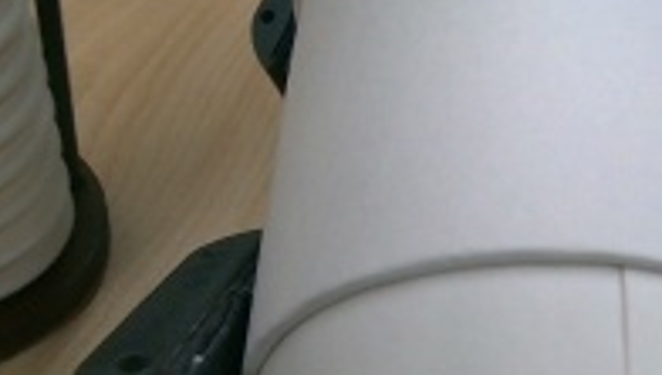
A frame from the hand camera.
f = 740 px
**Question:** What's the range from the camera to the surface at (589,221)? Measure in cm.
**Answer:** 5.8 cm

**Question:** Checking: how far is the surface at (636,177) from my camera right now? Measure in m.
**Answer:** 0.060 m

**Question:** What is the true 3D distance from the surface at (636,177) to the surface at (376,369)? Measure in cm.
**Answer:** 2.7 cm

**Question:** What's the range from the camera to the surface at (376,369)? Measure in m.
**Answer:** 0.060 m

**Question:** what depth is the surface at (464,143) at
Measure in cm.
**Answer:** 6.4 cm

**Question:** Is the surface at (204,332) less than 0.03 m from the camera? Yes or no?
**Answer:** no

